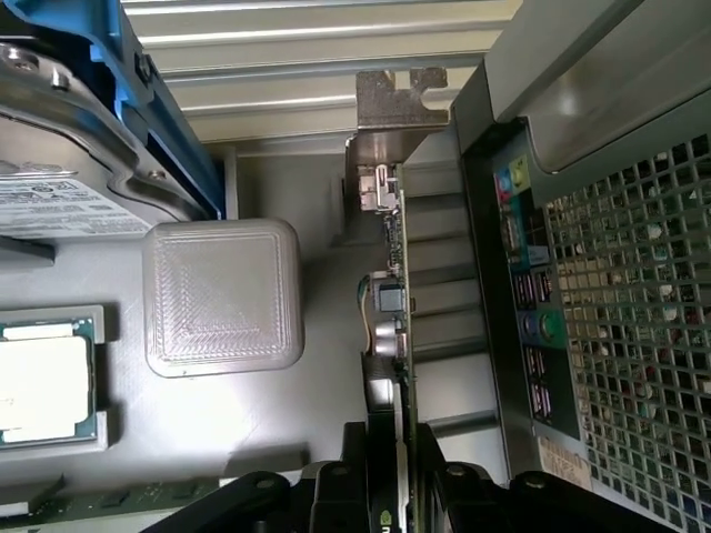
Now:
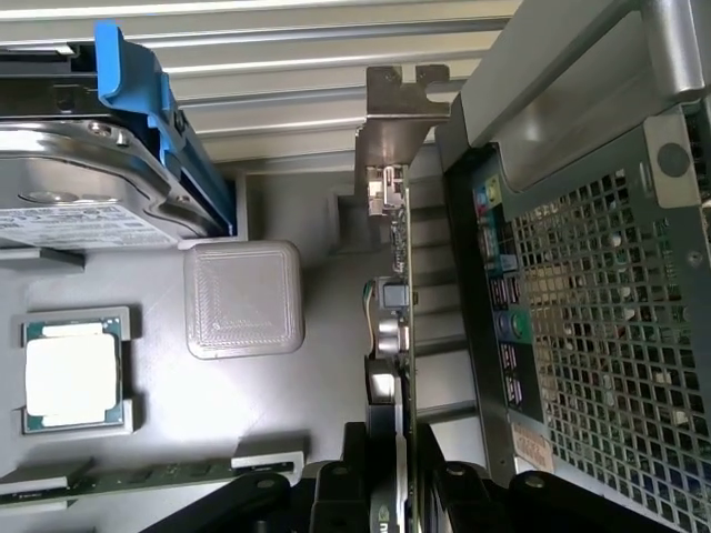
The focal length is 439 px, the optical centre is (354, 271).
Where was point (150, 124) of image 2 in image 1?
[94, 57]
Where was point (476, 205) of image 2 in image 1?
[497, 192]
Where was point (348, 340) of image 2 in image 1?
[353, 343]
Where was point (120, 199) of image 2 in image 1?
[74, 171]
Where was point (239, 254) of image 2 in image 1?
[216, 237]
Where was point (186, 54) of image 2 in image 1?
[171, 22]
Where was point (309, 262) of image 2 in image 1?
[308, 255]
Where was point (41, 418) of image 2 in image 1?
[3, 432]
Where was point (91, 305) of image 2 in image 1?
[61, 304]
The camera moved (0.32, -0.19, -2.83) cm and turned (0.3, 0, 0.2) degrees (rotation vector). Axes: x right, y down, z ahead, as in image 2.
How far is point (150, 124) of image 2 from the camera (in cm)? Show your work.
Match in image 1: (94, 57)
Lens distortion: small
Without the rotation = (94, 57) rotated by (-0.3, 0, -0.2) degrees = (94, 61)
Shift in y = 61 - 124 = -63 px
Pixels from centre = 61 - 271 = -210 px
Depth = (focal length * move down - pixels from centre * move ahead) / shift = (439 * (-0.19) - (-210) * (-2.83)) / (-63) = (-83.41 - 594.3) / (-63) = -677.71 / (-63) = 10.8 cm
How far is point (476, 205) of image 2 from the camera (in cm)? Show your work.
Match in image 1: (497, 192)
Lens distortion: small
Without the rotation = (497, 192) rotated by (-0.3, 0, -0.2) degrees = (497, 194)
Shift in x = 497 - 476 = 21 px
Pixels from centre = 497 - 354 = 143 px
Depth = (focal length * move right - pixels from centre * move ahead) / shift = (439 * 0.32 - 143 * (-2.83)) / 21 = (140.48 - (-404.69)) / 21 = 545.17 / 21 = 26.0 cm
